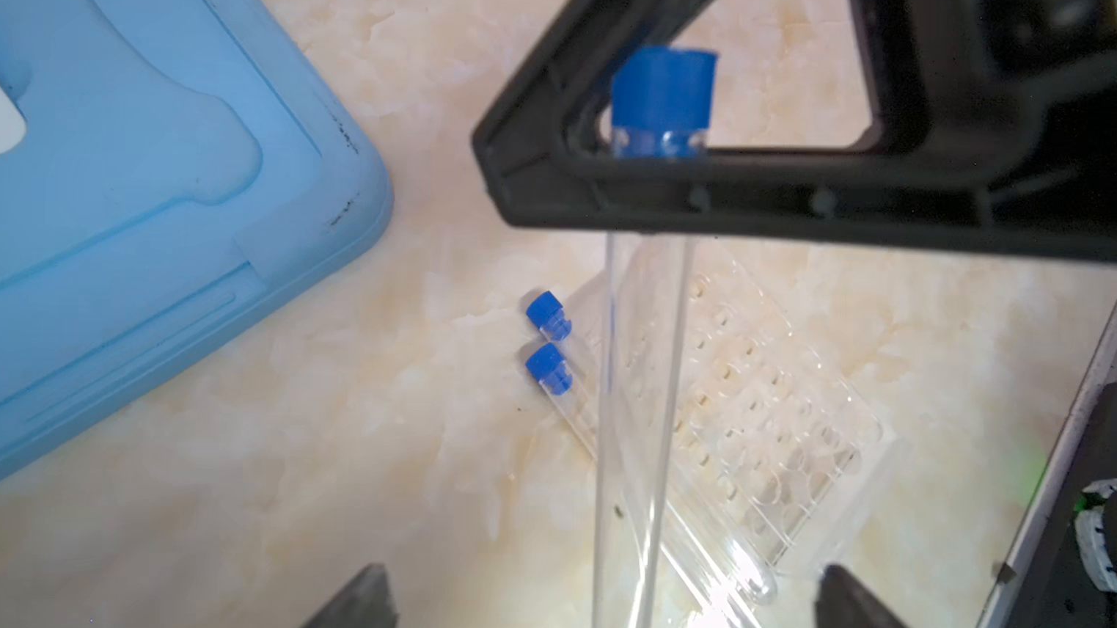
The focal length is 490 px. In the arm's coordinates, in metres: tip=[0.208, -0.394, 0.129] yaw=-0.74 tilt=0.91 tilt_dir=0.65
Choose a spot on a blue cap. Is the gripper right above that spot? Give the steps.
Blue cap: at (664, 81)
Spot straight below the gripper: (530, 572)
Gap right in the image ~ -0.004 m
Gap up in the image ~ 0.063 m
Image right, in the arm's axes = (cos(yaw), sin(yaw)) = (cos(-0.74), sin(-0.74)) = (0.738, -0.674)
Image up, in the arm's axes = (-sin(yaw), cos(yaw)) = (0.674, 0.738)
Move = gap right * image right + gap up * image up = -0.004 * (0.738, -0.674) + 0.063 * (0.674, 0.738) = (0.040, 0.049) m
Goal = tip + move = (0.208, -0.394) + (0.040, 0.049) = (0.248, -0.345) m
Distance to move = sqrt(0.040**2 + 0.049**2) = 0.063 m
Lined up (within 0.02 m)? 0.063 >= 0.02, so no
